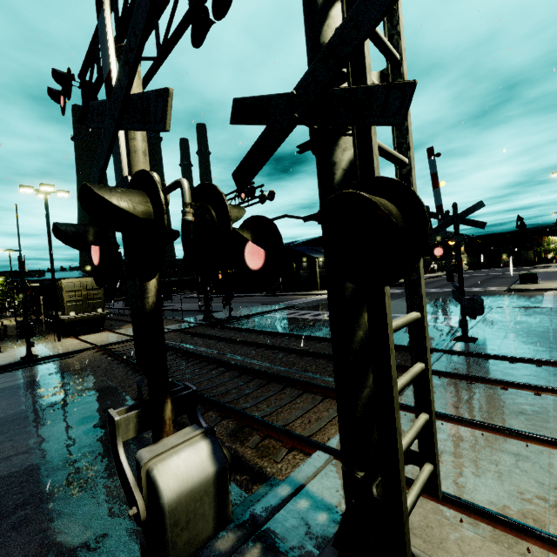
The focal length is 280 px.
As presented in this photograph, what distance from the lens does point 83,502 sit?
439 cm

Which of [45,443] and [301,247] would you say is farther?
[301,247]

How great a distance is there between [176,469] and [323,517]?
243 centimetres

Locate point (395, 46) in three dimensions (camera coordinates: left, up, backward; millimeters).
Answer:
(-1085, 2150, -2582)

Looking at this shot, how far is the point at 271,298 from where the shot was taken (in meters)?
40.9

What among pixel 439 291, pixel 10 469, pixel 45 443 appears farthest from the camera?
pixel 439 291

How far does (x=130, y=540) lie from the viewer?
3.66 metres

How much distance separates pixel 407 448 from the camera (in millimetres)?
2205

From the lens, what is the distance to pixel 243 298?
1897 inches

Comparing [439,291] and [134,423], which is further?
[439,291]

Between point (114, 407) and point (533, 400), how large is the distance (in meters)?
10.2

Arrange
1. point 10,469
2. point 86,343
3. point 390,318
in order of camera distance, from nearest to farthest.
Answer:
point 390,318
point 10,469
point 86,343

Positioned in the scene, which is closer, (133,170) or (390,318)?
(390,318)

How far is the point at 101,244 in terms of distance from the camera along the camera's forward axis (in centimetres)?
260

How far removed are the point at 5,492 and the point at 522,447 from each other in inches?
339

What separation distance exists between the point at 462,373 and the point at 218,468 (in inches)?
281

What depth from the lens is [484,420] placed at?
205 inches

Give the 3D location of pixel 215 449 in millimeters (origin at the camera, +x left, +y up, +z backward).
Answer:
(527, -1427, -2324)

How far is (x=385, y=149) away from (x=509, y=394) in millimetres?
6745

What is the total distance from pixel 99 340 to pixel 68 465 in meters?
13.7

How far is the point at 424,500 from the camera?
140 inches

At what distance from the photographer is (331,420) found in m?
5.94

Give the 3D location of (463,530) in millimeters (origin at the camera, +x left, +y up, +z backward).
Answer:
(-2079, -2832, -3131)
